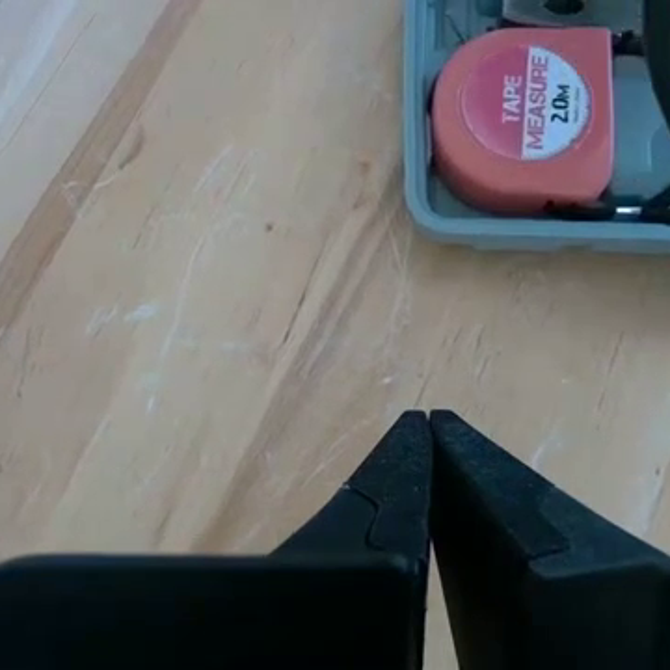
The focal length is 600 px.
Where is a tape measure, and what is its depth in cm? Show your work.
Pixel: (525, 84)
Opposite edges: (432, 120), (613, 120)
Apparent size = 613 - 432 = 181 px
Real size: about 6.0 cm
Distance = focal length * real size / apparent size = 600 * 6.0 / 181 = 19.9 cm
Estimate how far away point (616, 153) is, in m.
0.21
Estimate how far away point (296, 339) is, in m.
0.21
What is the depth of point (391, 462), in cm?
8.3
